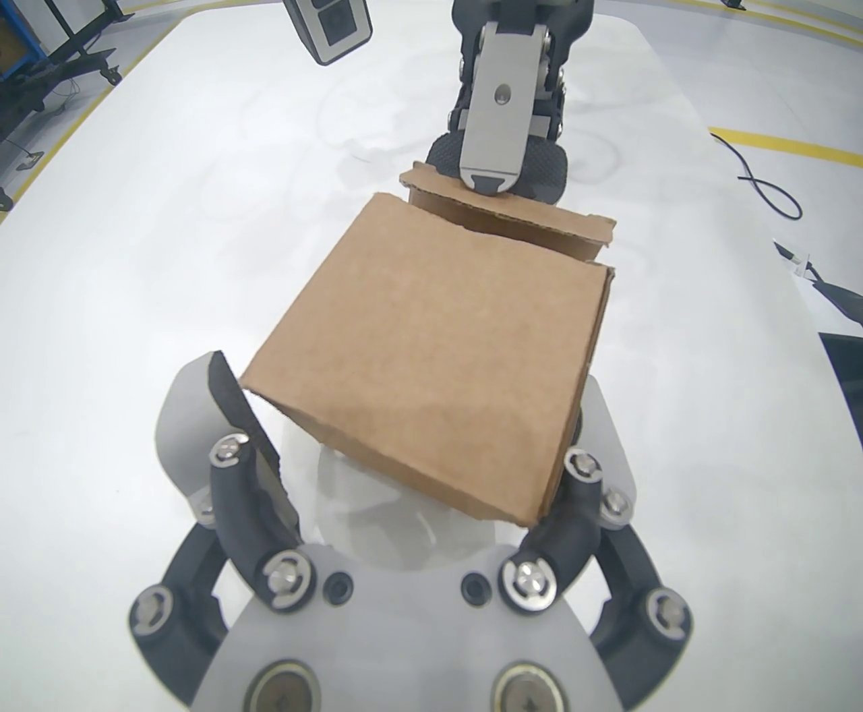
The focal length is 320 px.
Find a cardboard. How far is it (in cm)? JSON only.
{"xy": [435, 349], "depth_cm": 9.5}
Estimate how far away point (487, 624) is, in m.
0.052
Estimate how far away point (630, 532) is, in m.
0.077
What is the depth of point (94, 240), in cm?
21.5
